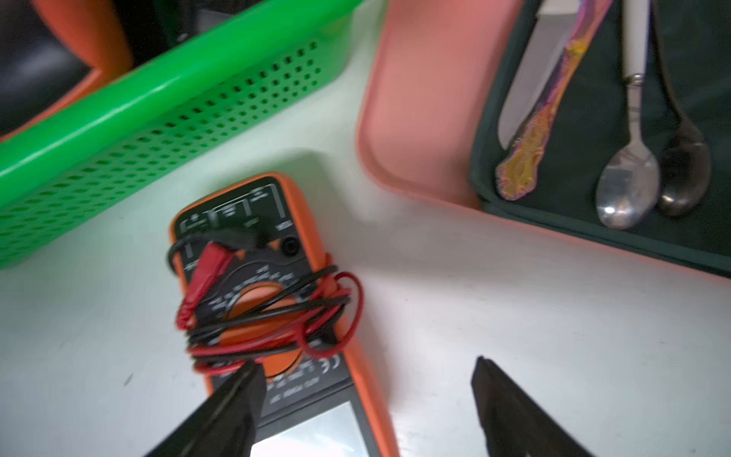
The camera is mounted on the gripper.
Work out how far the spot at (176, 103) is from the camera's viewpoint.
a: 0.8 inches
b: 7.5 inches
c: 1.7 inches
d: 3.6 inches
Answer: d
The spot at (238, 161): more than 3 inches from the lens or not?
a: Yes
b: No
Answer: a
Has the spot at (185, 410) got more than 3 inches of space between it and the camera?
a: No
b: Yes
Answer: b
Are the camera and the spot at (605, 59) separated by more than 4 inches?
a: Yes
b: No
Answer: a
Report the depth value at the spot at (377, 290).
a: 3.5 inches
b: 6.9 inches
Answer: b
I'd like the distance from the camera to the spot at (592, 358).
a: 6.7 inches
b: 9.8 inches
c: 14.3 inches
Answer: a
